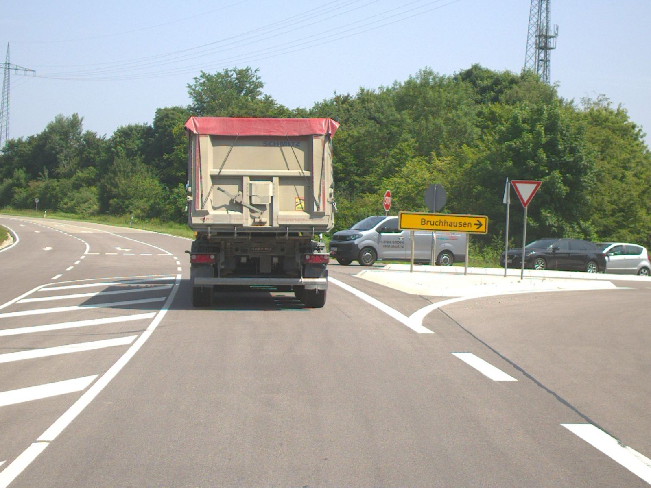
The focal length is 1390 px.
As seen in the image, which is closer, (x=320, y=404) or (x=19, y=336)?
(x=320, y=404)

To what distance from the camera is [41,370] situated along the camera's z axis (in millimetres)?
14087

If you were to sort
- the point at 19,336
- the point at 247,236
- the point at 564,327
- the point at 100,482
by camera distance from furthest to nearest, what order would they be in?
the point at 247,236 → the point at 564,327 → the point at 19,336 → the point at 100,482

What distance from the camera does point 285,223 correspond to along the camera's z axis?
2361cm

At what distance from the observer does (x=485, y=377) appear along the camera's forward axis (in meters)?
14.0

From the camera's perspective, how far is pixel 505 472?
342 inches

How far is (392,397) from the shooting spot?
12.4 meters

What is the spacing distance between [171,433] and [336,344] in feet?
26.1

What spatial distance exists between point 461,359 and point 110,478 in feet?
27.3

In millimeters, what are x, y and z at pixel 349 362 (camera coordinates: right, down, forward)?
(261, 1306, 15397)

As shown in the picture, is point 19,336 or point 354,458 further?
point 19,336

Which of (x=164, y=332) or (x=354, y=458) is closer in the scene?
(x=354, y=458)

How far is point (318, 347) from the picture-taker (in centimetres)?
1725

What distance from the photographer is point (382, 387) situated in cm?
1313

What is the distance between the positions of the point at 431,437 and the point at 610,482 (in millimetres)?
1803

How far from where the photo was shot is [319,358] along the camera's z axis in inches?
627

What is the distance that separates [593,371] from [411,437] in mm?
5491

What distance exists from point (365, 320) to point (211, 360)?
6.97m

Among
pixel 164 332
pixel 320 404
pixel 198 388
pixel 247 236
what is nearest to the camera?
pixel 320 404

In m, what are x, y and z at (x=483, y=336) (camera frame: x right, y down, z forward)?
(2.20, 1.27, 19.43)

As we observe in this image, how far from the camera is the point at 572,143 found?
219 feet

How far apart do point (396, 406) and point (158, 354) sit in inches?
193

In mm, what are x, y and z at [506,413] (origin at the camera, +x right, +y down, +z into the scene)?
(1459, 1363, 11291)
